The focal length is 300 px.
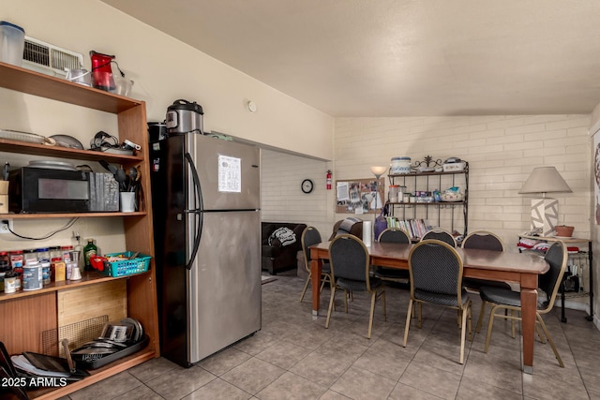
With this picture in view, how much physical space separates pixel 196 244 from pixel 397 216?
11.7 ft

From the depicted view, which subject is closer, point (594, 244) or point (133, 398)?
point (133, 398)

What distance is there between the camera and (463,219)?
4340mm

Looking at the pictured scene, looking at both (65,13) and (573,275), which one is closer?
(65,13)

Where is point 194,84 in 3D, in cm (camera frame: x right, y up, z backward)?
(-105, 115, -301)

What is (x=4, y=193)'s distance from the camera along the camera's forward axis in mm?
1753

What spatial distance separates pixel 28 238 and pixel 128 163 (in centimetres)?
82

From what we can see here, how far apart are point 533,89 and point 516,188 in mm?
1524

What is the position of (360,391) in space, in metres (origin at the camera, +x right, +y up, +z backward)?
(0.40, -1.27, -2.01)

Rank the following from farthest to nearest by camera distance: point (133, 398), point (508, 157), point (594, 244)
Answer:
point (508, 157), point (594, 244), point (133, 398)

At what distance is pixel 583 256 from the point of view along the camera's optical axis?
11.4ft

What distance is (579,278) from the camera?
140 inches

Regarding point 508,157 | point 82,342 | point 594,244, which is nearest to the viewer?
point 82,342

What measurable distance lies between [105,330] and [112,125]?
1.64 m

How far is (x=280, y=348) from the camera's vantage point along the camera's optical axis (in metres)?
2.59

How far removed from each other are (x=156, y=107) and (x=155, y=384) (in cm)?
222

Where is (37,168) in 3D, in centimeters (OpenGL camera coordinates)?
(-160, 19, -183)

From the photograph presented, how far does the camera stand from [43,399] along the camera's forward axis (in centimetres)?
181

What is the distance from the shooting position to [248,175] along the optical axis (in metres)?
2.67

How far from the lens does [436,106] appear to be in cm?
396

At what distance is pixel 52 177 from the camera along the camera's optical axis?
1896mm

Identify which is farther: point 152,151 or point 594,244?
point 594,244

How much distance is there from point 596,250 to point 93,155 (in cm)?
480
